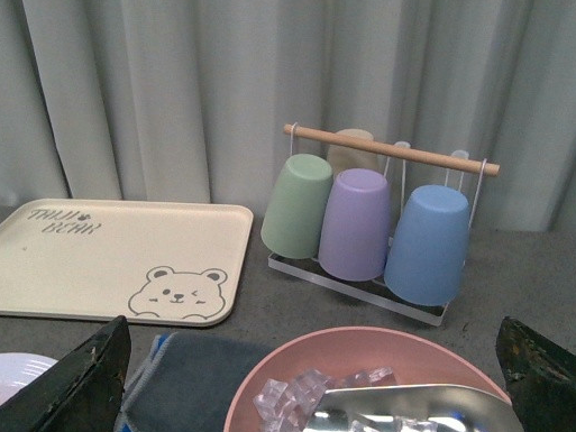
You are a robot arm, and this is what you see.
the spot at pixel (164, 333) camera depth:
48.7 cm
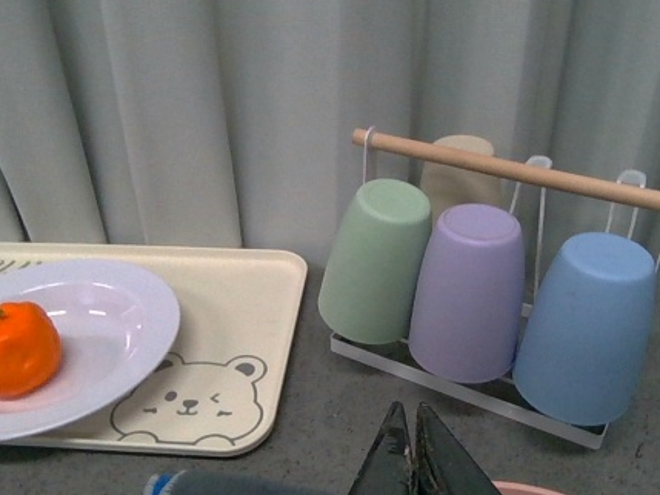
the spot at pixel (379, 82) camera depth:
54.7 cm
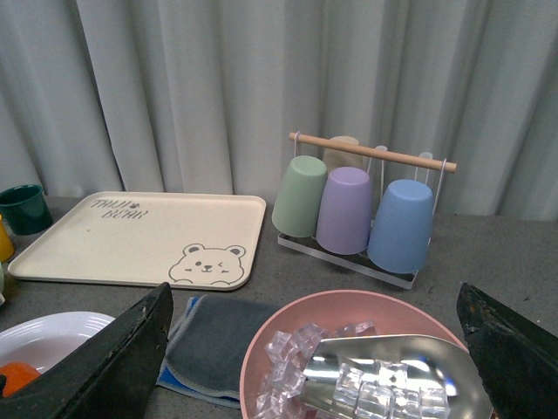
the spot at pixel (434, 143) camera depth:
62.0 cm
